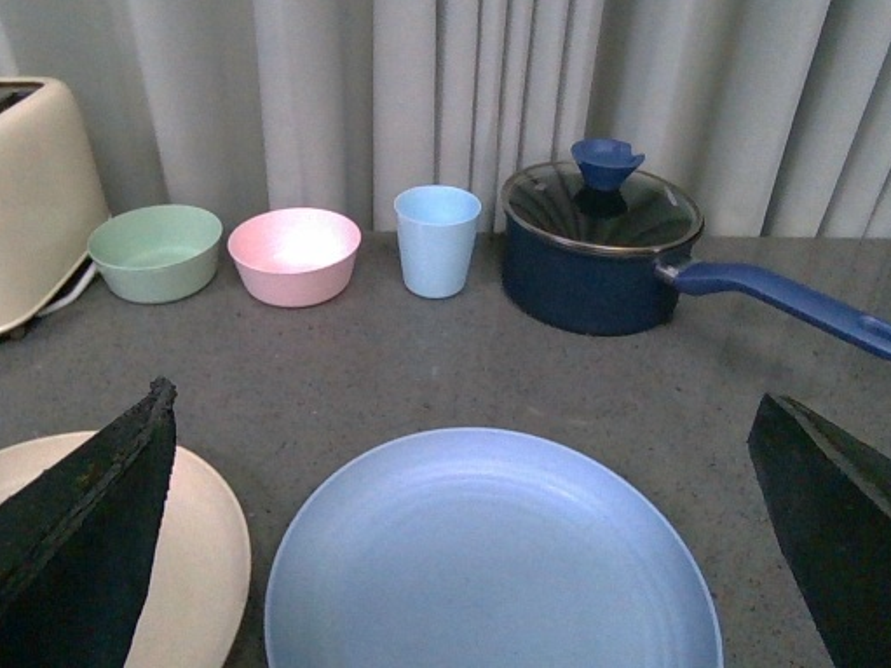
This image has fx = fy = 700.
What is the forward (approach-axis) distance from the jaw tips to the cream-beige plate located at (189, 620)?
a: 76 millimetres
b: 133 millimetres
b: 133 millimetres
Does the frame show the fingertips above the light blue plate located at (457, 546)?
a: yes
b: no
a: yes
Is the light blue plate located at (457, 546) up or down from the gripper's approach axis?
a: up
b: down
b: down
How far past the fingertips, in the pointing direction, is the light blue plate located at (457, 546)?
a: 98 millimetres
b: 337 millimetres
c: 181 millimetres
c: 181 millimetres
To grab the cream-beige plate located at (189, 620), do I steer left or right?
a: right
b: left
b: left
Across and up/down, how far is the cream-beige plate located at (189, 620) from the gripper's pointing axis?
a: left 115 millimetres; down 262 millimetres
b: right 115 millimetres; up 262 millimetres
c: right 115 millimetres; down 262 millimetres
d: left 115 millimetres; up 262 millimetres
a: left 115 millimetres; down 262 millimetres
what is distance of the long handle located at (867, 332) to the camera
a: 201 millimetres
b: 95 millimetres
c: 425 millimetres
c: 425 millimetres
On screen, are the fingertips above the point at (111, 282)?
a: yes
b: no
b: no
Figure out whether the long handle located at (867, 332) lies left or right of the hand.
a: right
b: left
a: right
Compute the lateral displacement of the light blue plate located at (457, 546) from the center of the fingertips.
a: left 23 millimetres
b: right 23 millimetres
b: right 23 millimetres
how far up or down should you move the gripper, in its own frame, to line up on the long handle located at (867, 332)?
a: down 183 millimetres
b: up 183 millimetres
a: down 183 millimetres
